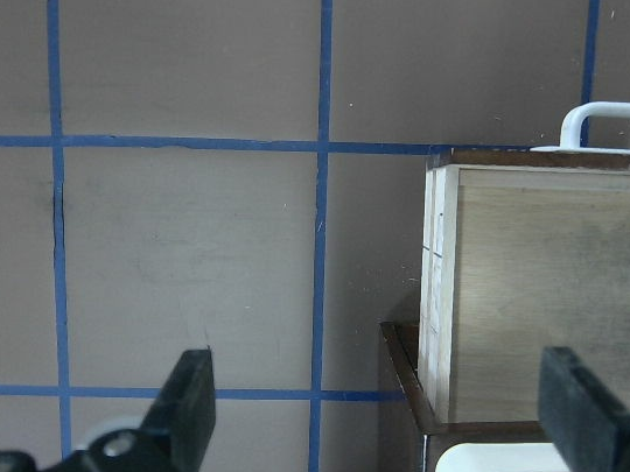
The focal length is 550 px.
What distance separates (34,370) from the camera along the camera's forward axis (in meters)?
0.52

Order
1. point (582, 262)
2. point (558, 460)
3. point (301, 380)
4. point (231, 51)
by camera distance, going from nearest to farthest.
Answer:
point (558, 460), point (582, 262), point (231, 51), point (301, 380)

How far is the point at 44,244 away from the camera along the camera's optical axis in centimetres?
50.7

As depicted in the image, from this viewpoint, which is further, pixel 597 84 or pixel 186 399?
pixel 597 84

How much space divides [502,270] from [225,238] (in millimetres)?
249

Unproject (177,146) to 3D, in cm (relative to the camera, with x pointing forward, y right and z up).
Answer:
(49.4, -12.3, 8.1)

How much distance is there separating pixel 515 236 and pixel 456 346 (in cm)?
8.8

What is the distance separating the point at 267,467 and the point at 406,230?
26.6 cm

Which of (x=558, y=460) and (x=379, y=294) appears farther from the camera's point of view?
(x=379, y=294)

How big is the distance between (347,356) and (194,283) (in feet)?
0.52

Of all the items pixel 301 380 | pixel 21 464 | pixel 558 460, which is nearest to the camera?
pixel 21 464

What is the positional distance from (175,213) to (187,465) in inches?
15.96

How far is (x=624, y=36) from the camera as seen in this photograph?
18.83 inches

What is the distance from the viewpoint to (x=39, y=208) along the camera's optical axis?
50.3cm

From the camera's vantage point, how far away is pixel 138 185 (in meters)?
0.50

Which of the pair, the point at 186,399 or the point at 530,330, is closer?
the point at 186,399

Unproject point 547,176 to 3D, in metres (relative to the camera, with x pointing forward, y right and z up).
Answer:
(0.340, 0.148, 0.038)

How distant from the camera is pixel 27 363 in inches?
20.58

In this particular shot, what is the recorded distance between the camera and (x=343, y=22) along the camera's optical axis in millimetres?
478

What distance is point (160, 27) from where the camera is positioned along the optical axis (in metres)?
0.48

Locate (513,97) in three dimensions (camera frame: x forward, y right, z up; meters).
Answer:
(0.487, 0.181, 0.127)

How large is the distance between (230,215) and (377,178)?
0.455ft

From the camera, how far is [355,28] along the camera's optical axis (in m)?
0.48
